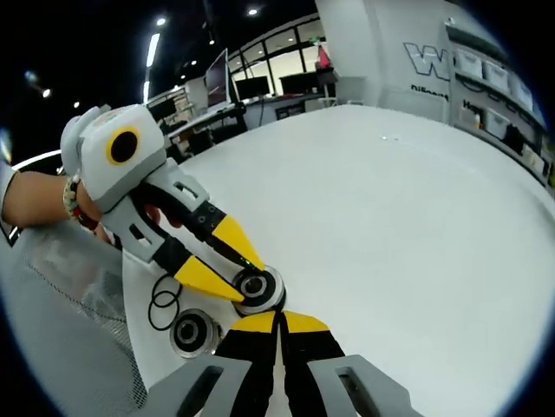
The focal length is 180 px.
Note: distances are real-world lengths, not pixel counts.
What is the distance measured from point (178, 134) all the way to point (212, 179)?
34.4 centimetres

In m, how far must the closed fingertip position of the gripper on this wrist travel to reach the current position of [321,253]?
0.058

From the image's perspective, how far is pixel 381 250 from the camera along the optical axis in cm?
14.6

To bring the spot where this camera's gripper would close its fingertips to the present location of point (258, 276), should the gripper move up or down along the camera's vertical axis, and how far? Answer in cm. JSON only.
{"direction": "up", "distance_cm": 2.1}

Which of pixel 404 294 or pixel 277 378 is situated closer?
pixel 277 378

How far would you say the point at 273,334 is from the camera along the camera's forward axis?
7.7cm

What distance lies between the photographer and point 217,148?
52.5 cm

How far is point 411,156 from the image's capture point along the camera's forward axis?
27.1 cm

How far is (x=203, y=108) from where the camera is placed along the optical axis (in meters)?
3.963

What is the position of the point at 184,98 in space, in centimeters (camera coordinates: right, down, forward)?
(-259.0, -334.6, 364.4)

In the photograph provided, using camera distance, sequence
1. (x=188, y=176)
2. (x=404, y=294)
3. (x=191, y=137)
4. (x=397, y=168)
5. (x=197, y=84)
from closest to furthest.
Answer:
(x=404, y=294) < (x=188, y=176) < (x=397, y=168) < (x=191, y=137) < (x=197, y=84)

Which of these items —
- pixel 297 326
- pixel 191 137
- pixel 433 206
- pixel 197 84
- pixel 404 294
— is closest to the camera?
pixel 297 326

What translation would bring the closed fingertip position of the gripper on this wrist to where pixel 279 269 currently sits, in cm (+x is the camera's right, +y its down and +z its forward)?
(-0.4, -2.0, 3.0)

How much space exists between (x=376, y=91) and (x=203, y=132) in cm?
277.5

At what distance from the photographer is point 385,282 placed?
0.402 ft

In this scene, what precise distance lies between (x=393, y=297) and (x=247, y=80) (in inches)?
109.90

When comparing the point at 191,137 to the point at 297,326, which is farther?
the point at 191,137

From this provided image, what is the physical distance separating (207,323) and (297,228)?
12.4 cm

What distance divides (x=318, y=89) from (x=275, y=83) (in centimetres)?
176.5

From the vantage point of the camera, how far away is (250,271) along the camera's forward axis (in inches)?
5.34

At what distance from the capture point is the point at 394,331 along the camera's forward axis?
92 millimetres

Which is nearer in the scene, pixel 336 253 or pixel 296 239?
pixel 336 253

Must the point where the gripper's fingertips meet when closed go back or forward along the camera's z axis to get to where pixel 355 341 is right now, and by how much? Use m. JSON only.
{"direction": "back", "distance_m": 0.030}

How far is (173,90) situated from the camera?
3.424 metres

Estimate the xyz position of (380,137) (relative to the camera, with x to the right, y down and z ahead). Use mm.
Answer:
(245, -205, 364)

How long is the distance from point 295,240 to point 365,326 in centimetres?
10.3

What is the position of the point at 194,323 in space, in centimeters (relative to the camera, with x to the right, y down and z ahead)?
(-6.1, 7.3, 10.8)
